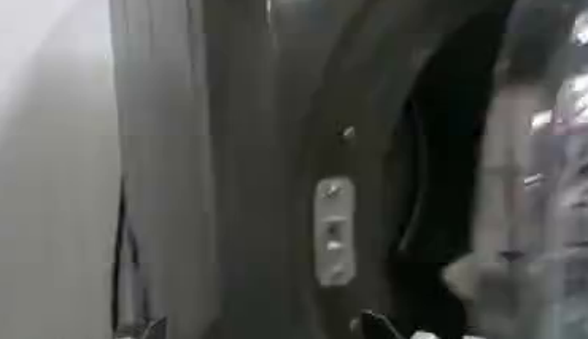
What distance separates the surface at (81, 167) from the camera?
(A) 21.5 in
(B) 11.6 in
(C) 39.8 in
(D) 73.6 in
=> C
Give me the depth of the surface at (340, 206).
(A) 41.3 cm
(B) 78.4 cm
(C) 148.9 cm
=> A
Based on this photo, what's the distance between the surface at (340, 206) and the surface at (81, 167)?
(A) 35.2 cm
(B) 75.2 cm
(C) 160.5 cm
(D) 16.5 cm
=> B
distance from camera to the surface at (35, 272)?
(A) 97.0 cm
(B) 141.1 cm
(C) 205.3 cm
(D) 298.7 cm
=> A
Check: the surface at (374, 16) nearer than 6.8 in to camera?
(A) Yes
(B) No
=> B
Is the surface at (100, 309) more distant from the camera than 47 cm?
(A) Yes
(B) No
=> A
